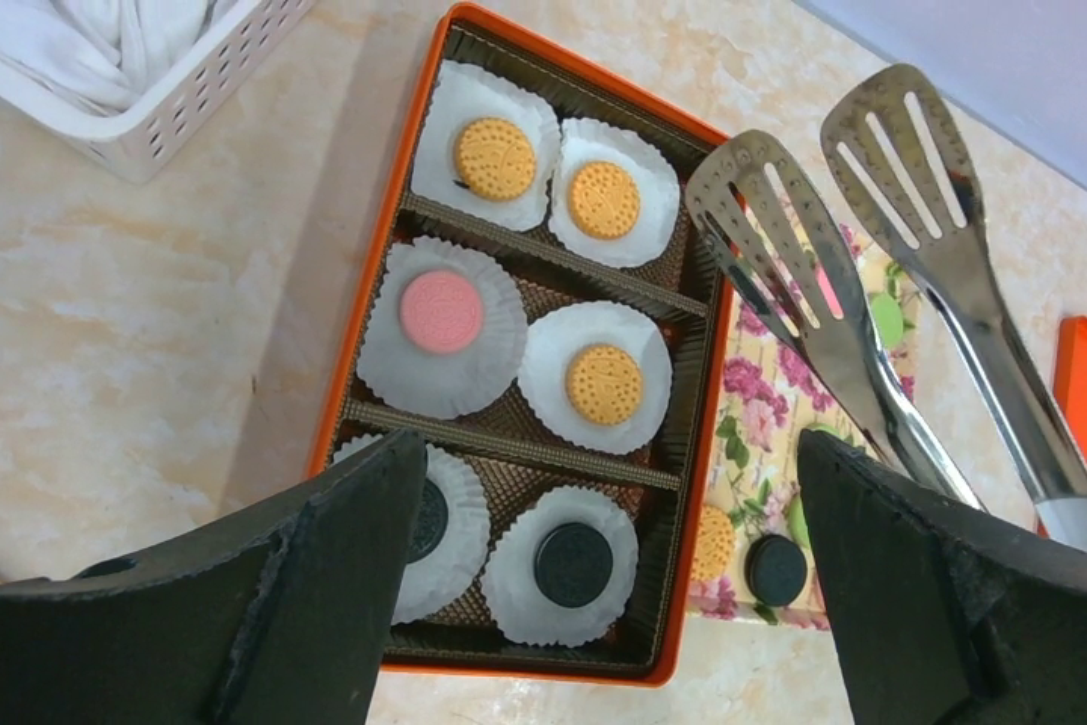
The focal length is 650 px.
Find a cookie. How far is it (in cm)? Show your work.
Pixel: (604, 385)
Edge pixels: (603, 345), (603, 425)
Span in the image = 425 - 345 = 80 px
Actual span ≈ 4.8 cm
Depth = focal length · actual span / span in the image = 650 · 4.8 / 80 = 39.0 cm
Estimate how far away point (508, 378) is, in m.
0.360
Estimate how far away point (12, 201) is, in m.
0.280
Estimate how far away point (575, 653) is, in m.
0.345
